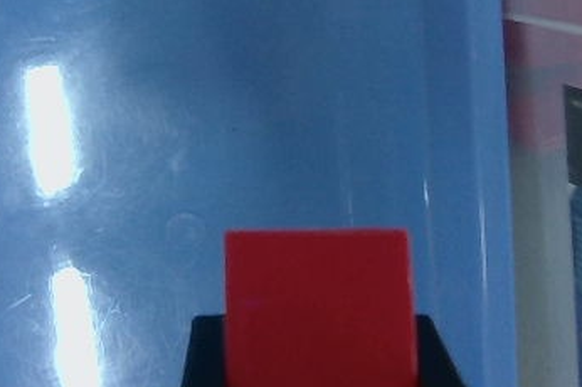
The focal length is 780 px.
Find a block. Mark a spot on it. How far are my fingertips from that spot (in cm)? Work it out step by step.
Where the fingertips would meet: pixel (310, 362), depth ~ 16.0 cm
Block: pixel (317, 340), depth ~ 13.7 cm
Forward = object depth - fingertip depth = 13.7 - 16.0 = -2.3 cm
Right of the fingertips ~ -0.1 cm
Down from the fingertips ~ -1.2 cm
Distance = sqrt(forward**2 + right**2 + down**2) = sqrt((-2.3)**2 + (-0.1)**2 + (-1.2)**2) = 2.6 cm
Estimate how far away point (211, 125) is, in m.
0.328
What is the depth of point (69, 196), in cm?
32.3
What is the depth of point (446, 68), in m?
0.322
